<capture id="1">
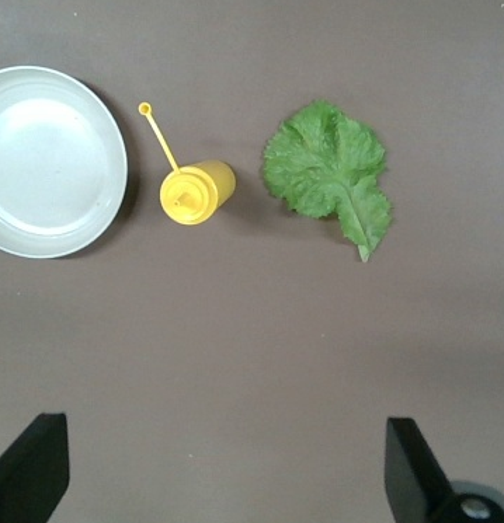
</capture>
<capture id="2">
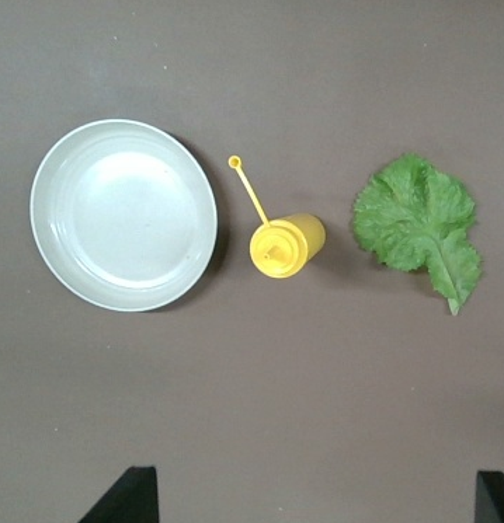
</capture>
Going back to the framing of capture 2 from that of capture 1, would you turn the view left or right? Left
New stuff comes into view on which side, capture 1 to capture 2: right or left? Left
